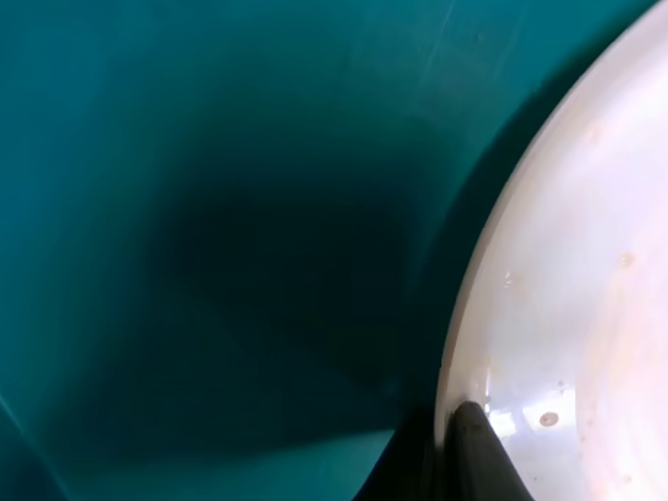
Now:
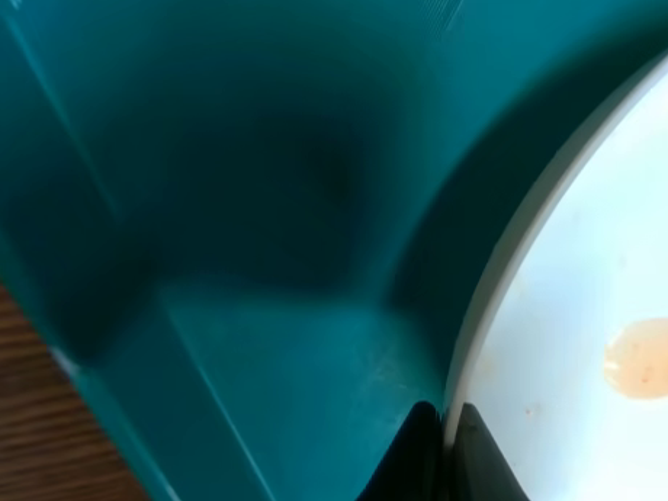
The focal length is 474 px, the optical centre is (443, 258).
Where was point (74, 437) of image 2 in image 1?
out of view
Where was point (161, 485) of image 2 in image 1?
out of view
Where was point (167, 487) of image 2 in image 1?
out of view
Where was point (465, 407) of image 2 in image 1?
on the gripper
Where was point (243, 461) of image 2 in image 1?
out of view
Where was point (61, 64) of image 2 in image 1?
out of view
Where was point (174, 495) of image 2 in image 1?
out of view
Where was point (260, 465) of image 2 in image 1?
out of view
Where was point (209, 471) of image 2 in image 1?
out of view
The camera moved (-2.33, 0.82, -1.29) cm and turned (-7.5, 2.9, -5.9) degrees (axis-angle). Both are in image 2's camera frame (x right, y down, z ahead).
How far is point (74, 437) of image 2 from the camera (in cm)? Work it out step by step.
Match in image 1: out of view, so can't triangulate
Depth by eye ≈ 11.3 cm
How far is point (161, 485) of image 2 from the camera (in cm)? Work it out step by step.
Match in image 1: out of view, so can't triangulate
Depth by eye ≈ 10.8 cm
